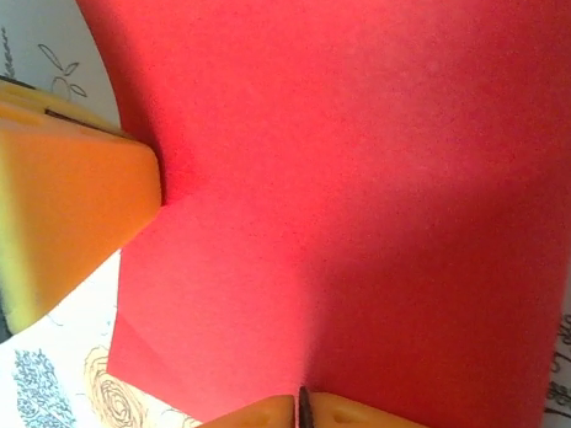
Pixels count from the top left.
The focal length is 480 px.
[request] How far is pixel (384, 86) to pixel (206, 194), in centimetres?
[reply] The actual distance between pixel (384, 86) and pixel (206, 194) is close to 4.5 cm.
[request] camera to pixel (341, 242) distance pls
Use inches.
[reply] Pixel (341, 242) is at a depth of 3.1 in.
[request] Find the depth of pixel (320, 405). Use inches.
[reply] In this image, the depth of pixel (320, 405) is roughly 3.2 in.
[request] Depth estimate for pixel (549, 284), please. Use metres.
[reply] Pixel (549, 284) is at a depth of 0.060 m.
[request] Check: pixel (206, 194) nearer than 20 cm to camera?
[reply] Yes.
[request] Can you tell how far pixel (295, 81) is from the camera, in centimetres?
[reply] The camera sees pixel (295, 81) at a depth of 7.8 cm.
